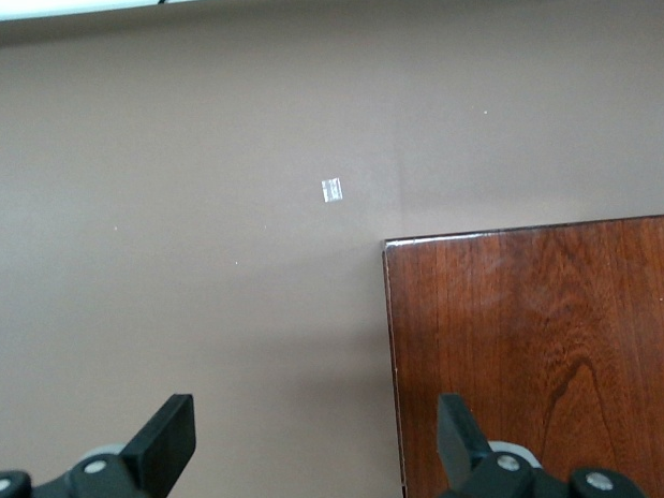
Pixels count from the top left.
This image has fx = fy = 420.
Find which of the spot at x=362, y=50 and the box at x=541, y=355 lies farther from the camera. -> I'd go with the spot at x=362, y=50.
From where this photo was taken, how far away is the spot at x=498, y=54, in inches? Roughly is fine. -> Its depth is about 22 inches.
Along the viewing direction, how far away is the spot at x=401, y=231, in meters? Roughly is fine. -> Depth: 0.56 meters.
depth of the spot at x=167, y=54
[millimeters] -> Roughly 588 millimeters.
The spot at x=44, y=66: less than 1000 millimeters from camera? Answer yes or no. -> Yes.
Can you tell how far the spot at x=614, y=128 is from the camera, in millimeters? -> Estimated at 536 millimeters.
